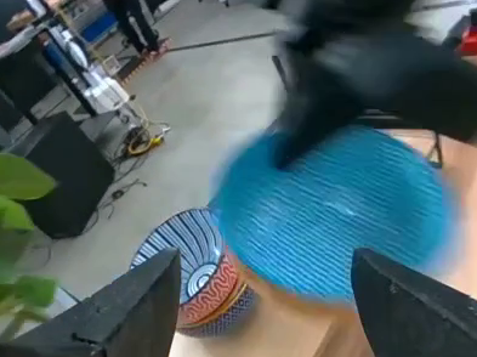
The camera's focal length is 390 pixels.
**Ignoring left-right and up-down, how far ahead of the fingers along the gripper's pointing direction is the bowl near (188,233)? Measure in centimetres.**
roughly 29.5 cm

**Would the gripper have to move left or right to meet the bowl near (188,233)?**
left

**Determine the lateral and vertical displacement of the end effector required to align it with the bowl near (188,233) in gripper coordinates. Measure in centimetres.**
5.8 cm to the left, 13.0 cm down

